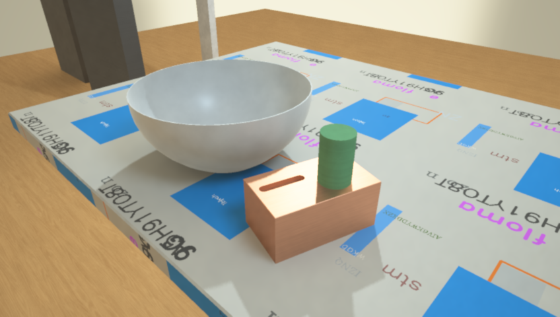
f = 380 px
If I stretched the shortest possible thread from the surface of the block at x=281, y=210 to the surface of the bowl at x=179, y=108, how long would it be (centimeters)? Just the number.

4

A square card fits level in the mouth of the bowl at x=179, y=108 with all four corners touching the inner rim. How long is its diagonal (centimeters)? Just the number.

22

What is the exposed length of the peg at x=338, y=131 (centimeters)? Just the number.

5

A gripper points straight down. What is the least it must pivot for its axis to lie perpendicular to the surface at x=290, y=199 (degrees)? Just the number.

0

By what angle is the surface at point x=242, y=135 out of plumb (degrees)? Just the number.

6

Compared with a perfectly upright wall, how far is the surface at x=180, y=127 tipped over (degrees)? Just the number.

2

